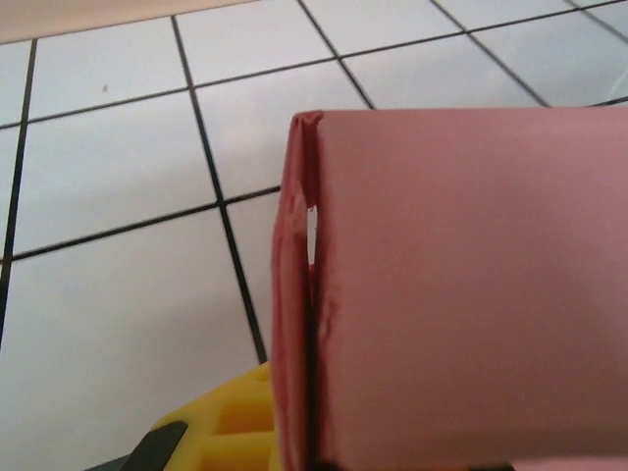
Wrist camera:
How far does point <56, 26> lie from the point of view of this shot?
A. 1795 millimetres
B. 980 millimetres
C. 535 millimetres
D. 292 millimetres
D.
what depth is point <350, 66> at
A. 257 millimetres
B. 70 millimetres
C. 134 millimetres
A.
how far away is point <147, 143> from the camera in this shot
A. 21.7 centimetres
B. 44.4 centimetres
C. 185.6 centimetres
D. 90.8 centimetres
A.
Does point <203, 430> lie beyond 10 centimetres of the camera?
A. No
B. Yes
A.
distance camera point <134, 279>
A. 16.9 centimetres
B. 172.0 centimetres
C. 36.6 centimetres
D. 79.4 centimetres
A.
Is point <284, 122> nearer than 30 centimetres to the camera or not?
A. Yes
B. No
A.
